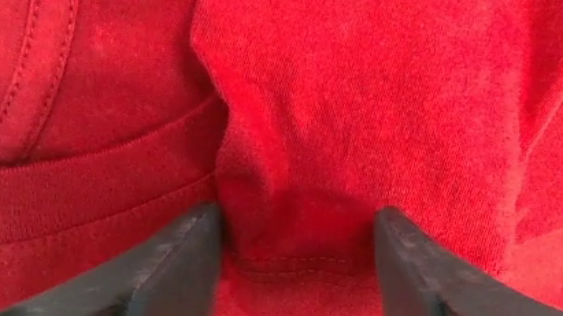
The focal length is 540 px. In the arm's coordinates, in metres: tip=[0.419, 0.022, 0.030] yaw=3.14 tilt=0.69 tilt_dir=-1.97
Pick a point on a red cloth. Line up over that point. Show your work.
Red cloth: pixel (471, 22)
Spot straight below the gripper: (297, 210)
Gap right in the picture ≈ 0.048 m
Gap up in the picture ≈ 0.050 m
Picture right, in the arm's axes = (cos(yaw), sin(yaw)) = (cos(3.14), sin(3.14)) = (-1.000, 0.002)
Picture up, in the arm's axes = (-sin(yaw), cos(yaw)) = (-0.002, -1.000)
Move = gap right × picture right + gap up × picture up = 0.048 × (-1.000, 0.002) + 0.050 × (-0.002, -1.000) = (-0.048, -0.050) m
Target = tip + move = (0.419, 0.022) + (-0.048, -0.050) = (0.371, -0.028) m
Distance to move = √((-0.048)² + (-0.050)²) = 0.069 m
Lined up already (within 0.02 m)? 0.069 ≥ 0.02, so no
